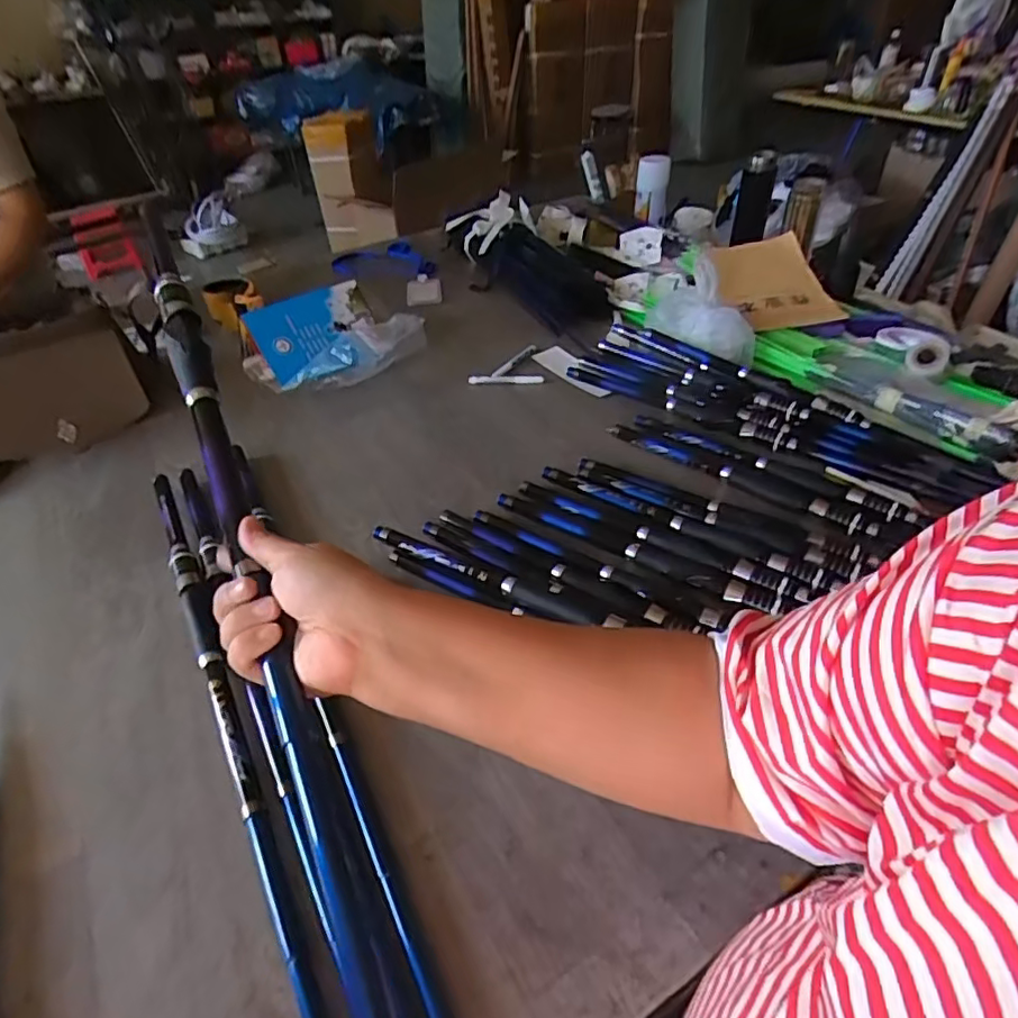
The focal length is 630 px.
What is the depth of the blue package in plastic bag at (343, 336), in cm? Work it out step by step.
Opposite edges: (243, 367), (423, 319)
Actual size ~ 32.1 cm
Size in the image = sqrt((423 - 243)**2 + (367 - 319)**2) = 186 px
Depth = focal length * actual size / size in the image = 630 * 32.1 / 186 = 108.7 cm
